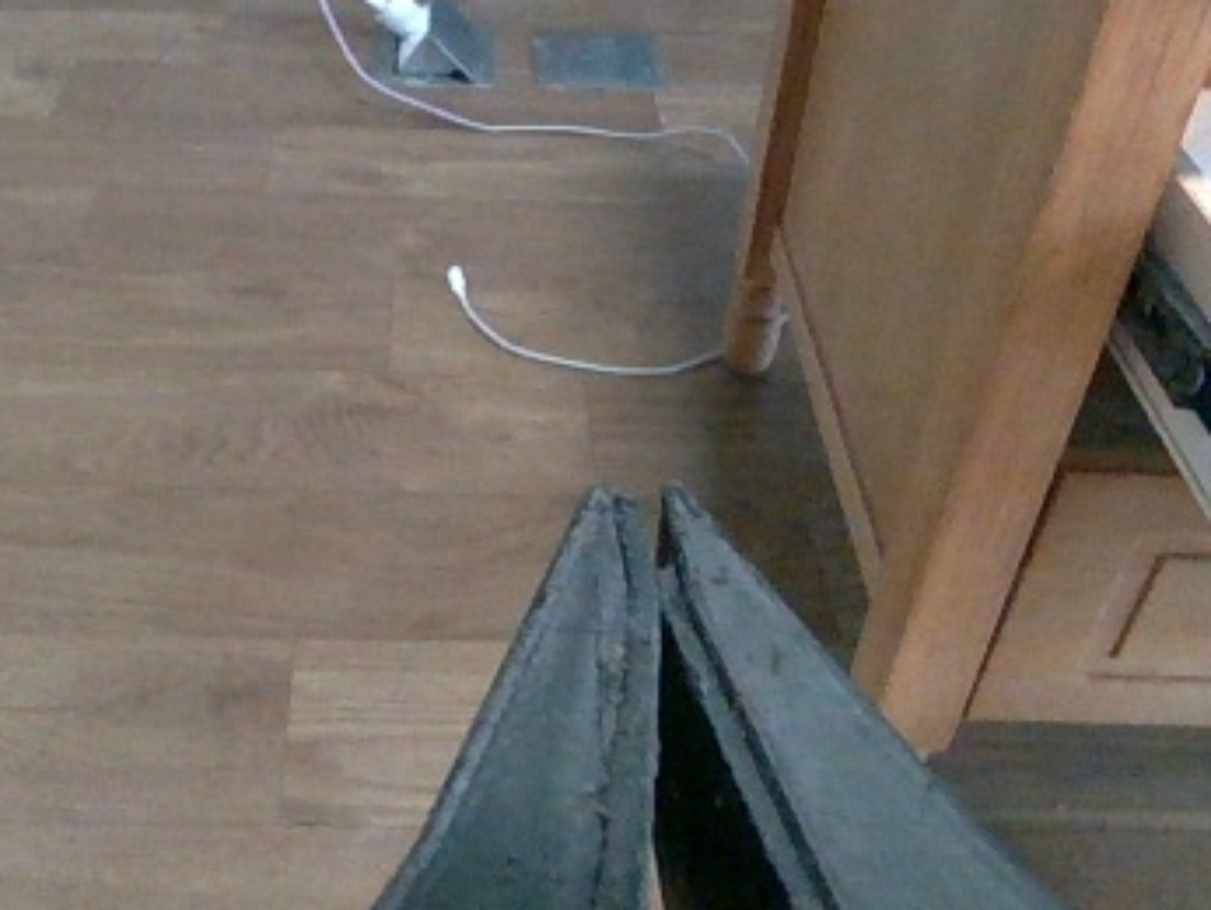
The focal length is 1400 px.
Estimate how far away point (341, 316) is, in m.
1.045
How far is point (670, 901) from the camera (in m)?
0.083
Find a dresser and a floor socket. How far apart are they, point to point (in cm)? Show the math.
Dresser: pixel (1009, 110), depth ≈ 48.0 cm
Floor socket: pixel (596, 54), depth ≈ 145.2 cm
Offset across the image ≈ 18.0 cm
Depth offset = 145.2 − 48.0 = 97.2 cm
Straight-line distance = √(offset across the image² + depth offset²) = √(18.0² + 97.2²) = 98.9 cm
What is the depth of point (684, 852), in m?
0.079
